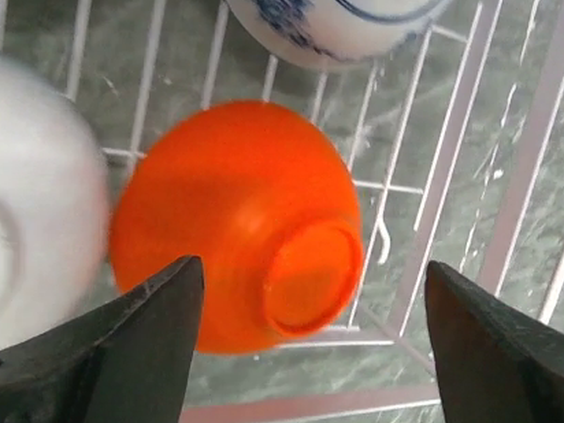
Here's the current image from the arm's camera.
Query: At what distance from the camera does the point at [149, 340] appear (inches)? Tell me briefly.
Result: It's 4.2 inches away.
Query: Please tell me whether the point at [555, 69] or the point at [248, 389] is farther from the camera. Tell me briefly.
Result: The point at [248, 389], it's more distant.
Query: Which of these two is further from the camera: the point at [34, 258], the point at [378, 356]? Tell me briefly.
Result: The farther one is the point at [378, 356].
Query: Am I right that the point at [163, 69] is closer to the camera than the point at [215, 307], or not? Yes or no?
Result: no
